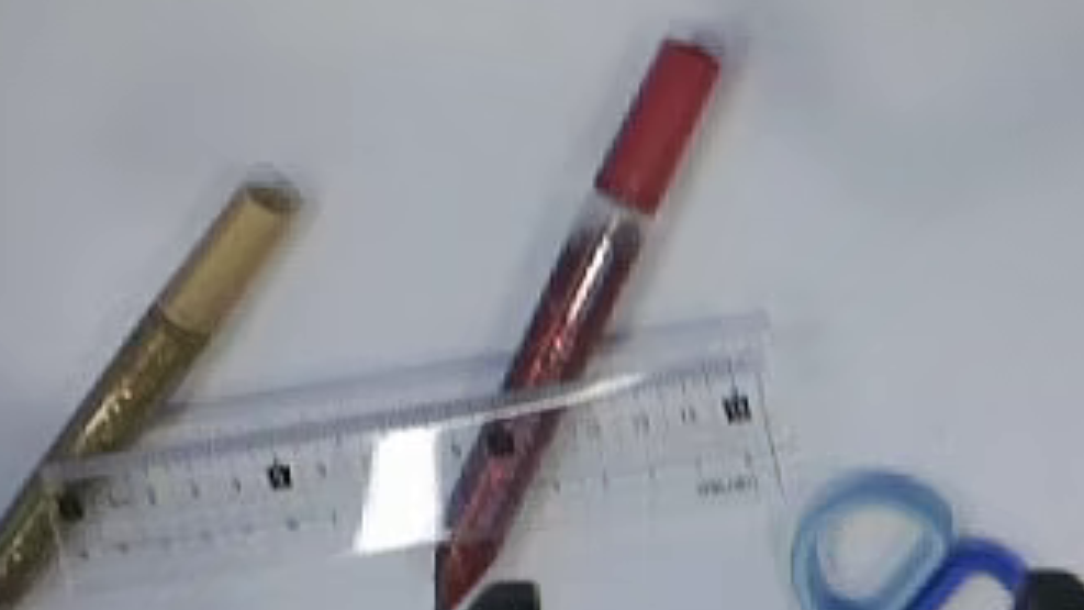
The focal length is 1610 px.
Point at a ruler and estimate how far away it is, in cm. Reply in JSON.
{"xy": [324, 469], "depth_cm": 33.4}
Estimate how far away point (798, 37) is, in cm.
31.0
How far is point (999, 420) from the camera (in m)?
0.31
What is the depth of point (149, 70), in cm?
34.3
